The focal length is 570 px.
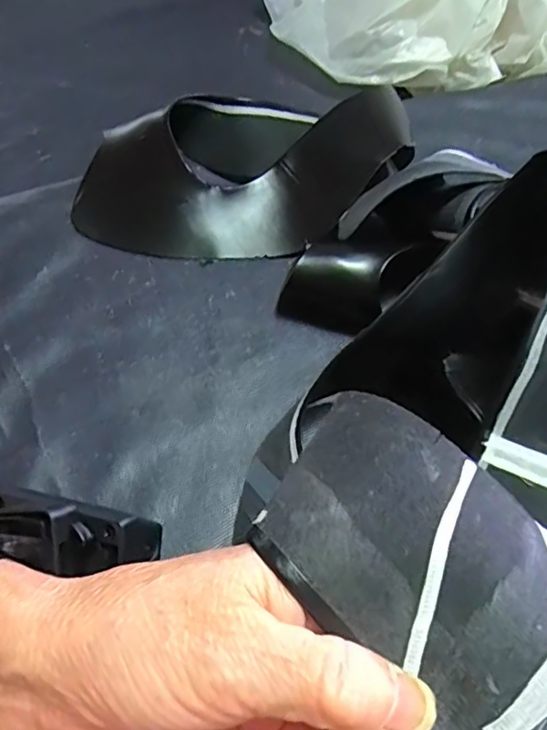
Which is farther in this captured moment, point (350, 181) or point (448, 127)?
point (448, 127)

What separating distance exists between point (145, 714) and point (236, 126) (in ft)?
1.40

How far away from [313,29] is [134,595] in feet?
1.92

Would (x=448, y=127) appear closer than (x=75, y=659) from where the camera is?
No

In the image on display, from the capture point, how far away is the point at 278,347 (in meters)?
0.40

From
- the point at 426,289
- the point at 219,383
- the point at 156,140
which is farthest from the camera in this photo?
the point at 156,140

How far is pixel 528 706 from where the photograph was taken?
143mm

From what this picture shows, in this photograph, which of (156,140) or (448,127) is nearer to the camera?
(156,140)

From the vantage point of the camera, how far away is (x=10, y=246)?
43.3 centimetres

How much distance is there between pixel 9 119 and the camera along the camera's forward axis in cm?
58.3

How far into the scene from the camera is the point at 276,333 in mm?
405

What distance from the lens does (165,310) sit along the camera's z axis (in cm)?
41.4

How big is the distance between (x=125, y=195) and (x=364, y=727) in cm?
40.7

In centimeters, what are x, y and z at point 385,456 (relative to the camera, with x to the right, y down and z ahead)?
(3.4, 2.8, 17.4)

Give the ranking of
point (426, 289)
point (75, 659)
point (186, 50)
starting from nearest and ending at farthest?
point (75, 659) < point (426, 289) < point (186, 50)

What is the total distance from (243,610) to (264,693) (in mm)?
20

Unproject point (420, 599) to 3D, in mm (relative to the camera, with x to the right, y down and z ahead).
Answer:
(40, 64, 155)

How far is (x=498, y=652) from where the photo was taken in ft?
0.48

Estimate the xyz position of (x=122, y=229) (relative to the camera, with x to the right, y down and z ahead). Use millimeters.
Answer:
(-118, -106, 442)

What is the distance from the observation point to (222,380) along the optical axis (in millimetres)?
384

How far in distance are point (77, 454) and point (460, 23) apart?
495mm

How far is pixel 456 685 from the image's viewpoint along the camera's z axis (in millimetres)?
147
